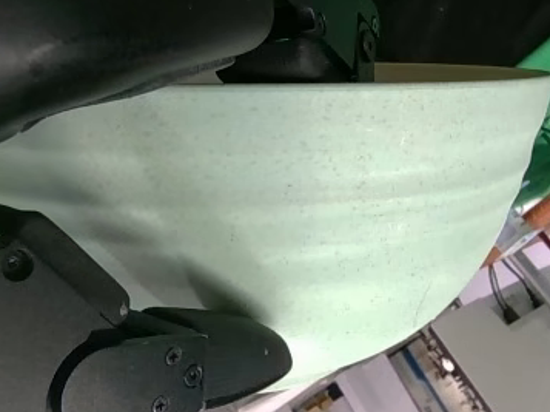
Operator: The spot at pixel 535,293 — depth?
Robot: 133.2 cm
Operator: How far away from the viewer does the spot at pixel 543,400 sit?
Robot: 113.4 cm
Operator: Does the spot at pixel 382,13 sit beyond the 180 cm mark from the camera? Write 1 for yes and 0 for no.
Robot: 0
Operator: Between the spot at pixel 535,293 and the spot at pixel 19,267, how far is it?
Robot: 140.9 cm
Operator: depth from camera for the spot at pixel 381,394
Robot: 600.8 cm
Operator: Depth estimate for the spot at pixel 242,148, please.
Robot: 9.9 cm
